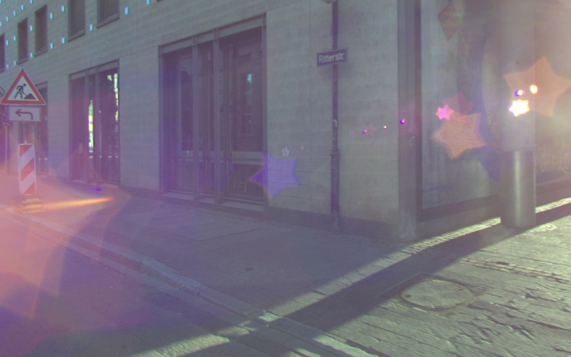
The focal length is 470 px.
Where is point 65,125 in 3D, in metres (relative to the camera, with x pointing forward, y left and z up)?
(15.42, 6.96, 1.67)

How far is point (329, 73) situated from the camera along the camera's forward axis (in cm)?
678

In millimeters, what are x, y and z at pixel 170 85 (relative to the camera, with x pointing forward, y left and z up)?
(10787, 2593, 2052)

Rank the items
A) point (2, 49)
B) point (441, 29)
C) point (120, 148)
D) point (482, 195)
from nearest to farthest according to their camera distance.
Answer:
point (441, 29), point (482, 195), point (120, 148), point (2, 49)

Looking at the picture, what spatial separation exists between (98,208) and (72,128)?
5927mm

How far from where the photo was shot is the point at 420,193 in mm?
6109

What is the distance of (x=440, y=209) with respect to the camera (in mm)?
6534

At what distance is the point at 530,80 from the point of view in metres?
6.65

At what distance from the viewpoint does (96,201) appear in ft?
38.3

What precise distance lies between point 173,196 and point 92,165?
496cm

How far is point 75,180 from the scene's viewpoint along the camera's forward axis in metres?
15.4

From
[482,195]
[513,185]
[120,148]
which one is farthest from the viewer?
[120,148]

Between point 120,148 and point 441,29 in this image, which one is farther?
point 120,148

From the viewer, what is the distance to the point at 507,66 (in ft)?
22.4

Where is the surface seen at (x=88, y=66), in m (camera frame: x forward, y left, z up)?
(13.80, 5.65, 3.14)

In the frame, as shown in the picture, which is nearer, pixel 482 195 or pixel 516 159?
pixel 516 159

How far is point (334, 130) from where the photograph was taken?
6.83 m

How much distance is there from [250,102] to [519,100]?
1351 centimetres

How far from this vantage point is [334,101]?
22.1ft

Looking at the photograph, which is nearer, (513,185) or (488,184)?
(488,184)

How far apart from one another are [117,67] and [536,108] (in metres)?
10.0

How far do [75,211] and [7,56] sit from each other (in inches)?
553

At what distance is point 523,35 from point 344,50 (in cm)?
271
